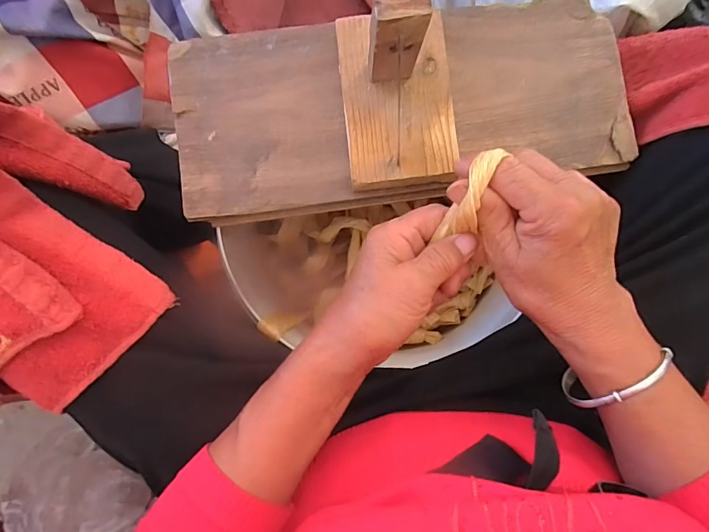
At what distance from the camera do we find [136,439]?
0.357m

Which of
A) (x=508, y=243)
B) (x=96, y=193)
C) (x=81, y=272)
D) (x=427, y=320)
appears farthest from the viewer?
(x=427, y=320)

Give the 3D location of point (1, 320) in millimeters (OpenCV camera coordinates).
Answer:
(-207, 32, 265)

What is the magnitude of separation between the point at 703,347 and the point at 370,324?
0.878ft

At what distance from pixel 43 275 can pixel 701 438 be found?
406 millimetres

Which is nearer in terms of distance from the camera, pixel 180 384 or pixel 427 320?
pixel 180 384

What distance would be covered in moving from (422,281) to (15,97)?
560 mm

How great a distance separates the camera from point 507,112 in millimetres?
372

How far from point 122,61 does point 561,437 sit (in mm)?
637

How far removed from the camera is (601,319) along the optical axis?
0.825 feet

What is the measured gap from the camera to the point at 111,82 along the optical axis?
1.867 feet

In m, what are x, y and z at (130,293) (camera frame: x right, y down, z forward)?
(-0.149, 0.018, 0.297)

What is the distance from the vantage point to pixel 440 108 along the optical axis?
0.354 metres

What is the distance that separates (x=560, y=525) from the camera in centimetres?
20.8

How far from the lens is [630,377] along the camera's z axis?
0.836 ft

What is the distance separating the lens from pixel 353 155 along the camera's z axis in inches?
13.88

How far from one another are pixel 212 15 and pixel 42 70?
0.702 ft

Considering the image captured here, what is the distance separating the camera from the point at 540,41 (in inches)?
14.71

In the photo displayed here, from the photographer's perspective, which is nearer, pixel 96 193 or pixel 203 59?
pixel 96 193

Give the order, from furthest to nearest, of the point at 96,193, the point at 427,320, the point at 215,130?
1. the point at 427,320
2. the point at 215,130
3. the point at 96,193

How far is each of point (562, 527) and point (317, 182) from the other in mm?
288

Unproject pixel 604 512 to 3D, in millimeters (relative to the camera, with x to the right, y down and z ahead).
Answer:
(124, 122, 210)

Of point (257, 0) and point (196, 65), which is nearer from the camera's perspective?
point (196, 65)
